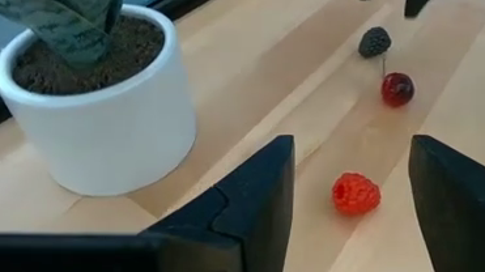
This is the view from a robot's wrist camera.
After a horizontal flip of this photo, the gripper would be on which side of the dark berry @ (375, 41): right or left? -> Right.
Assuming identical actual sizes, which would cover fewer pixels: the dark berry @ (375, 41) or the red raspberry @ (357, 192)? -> The dark berry.
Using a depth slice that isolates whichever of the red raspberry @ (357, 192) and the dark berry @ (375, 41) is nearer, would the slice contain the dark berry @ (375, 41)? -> No.
